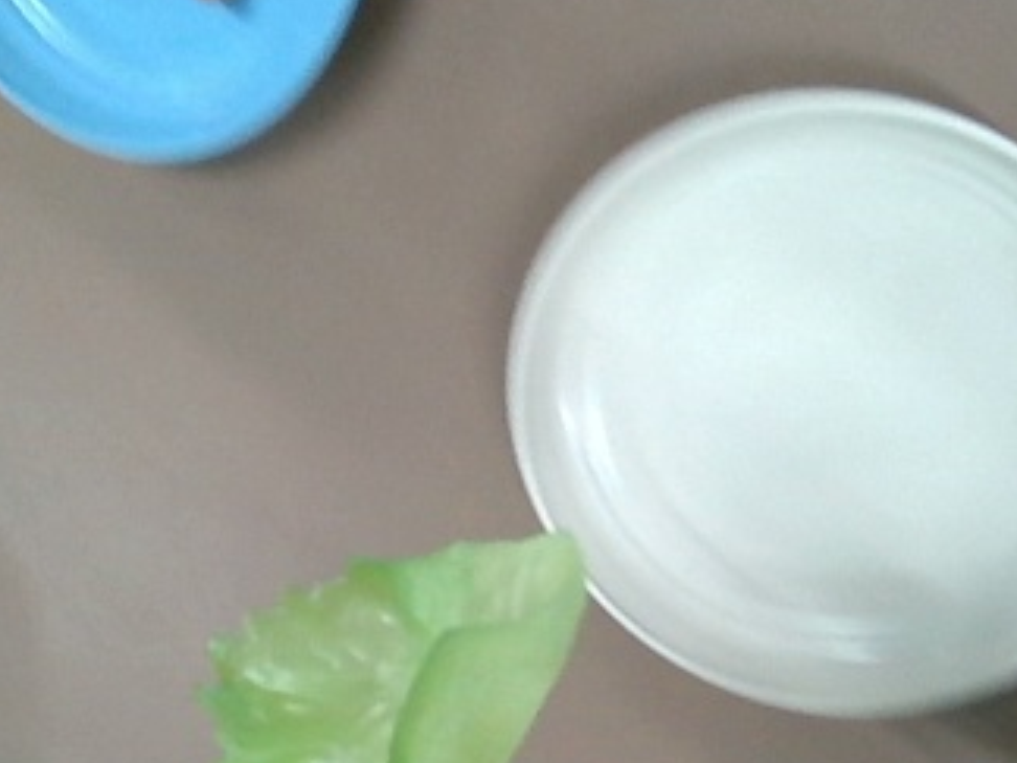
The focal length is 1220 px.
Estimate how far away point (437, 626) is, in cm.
15.8
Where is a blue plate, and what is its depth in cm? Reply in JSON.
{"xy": [149, 70], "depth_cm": 42.0}
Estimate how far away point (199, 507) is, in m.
0.534
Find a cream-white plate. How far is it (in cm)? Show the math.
Pixel: (855, 422)
Edges: (849, 92), (849, 714)
Apparent size = 714 − 92 = 622 px
Real size ≈ 20.0 cm
Depth = focal length × real size / apparent size = 1220 × 20.0 / 622 = 39.2 cm
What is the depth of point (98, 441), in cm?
54.0
